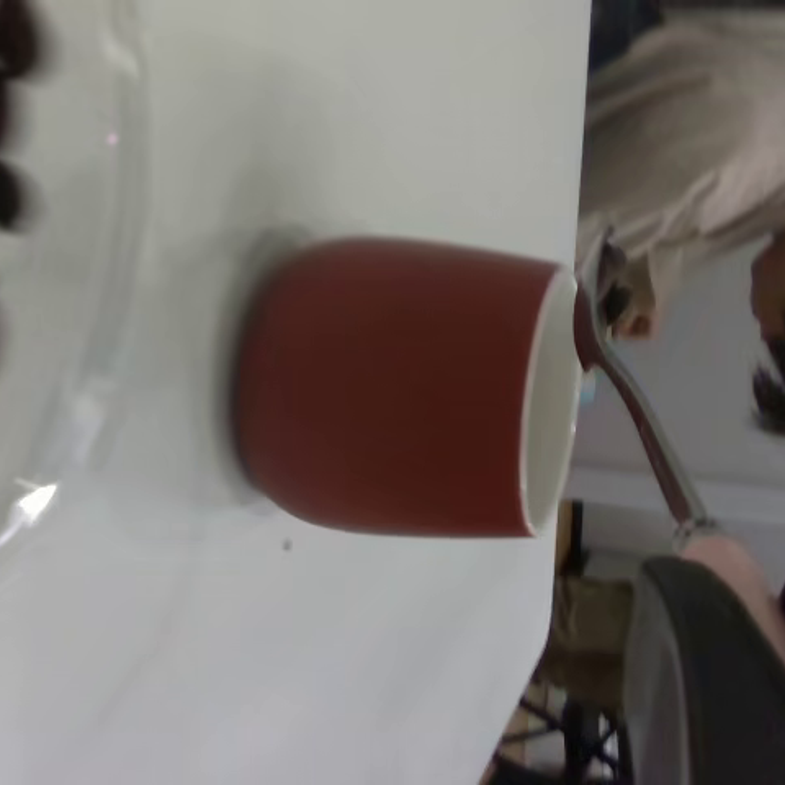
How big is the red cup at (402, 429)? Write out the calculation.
Actual size ~ 8.6 cm
Endpoints: (395, 533), (415, 241)
Size in pixels = sqrt((415 - 395)**2 + (533 - 241)**2) = 293 px
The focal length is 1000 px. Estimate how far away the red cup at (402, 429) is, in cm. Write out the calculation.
Distance from the camera = focal length * actual size / size in pixels = 1000 * 8.6 / 293 = 29.4 cm
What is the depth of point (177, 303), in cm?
26.9
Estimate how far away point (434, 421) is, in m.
0.27
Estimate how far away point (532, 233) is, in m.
0.64
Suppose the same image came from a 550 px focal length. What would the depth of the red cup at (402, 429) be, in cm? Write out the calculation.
Distance from the camera = focal length * actual size / size in pixels = 550 * 8.6 / 293 = 16.1 cm
